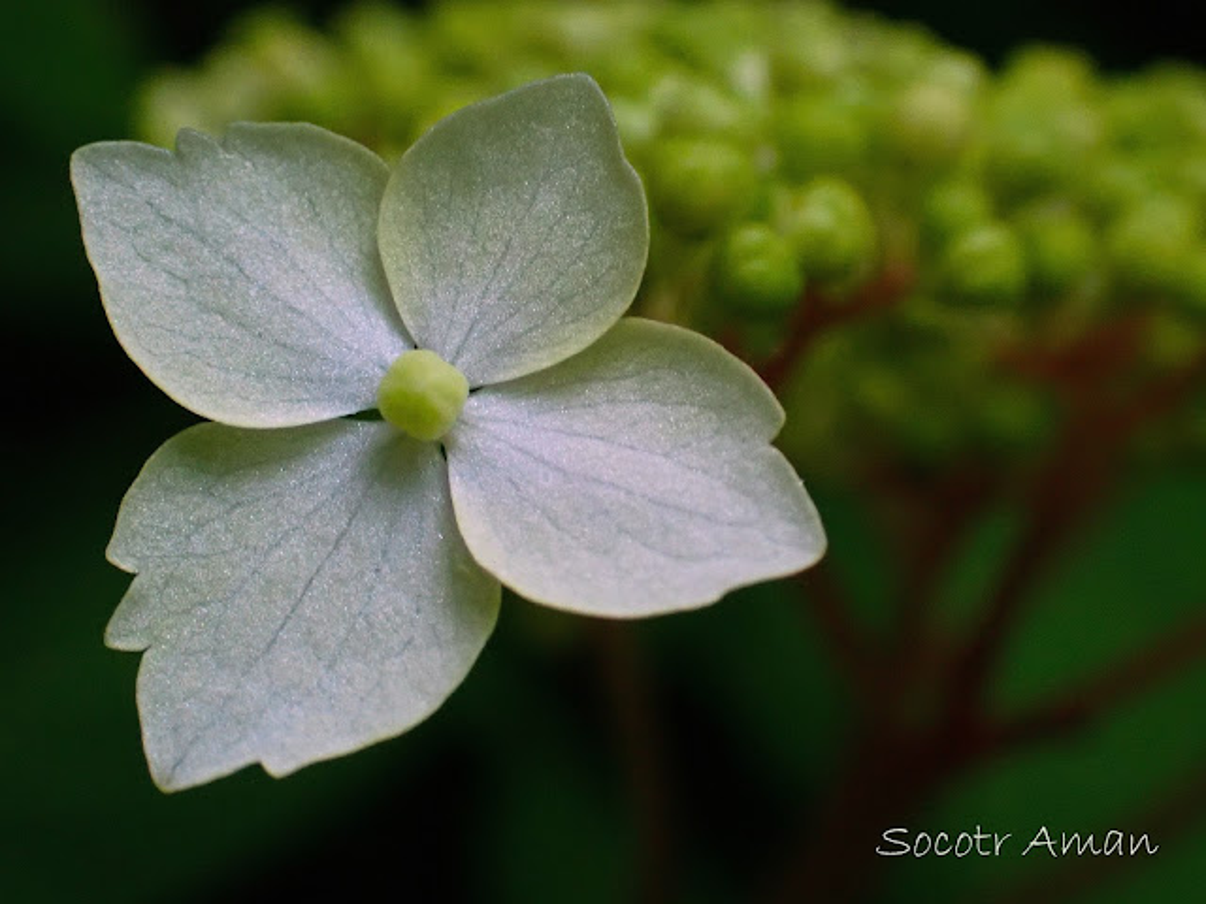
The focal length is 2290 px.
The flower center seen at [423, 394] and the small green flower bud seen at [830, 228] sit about 2 cm from each other.
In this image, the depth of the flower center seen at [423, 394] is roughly 9 cm.
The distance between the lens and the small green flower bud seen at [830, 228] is 10 cm.
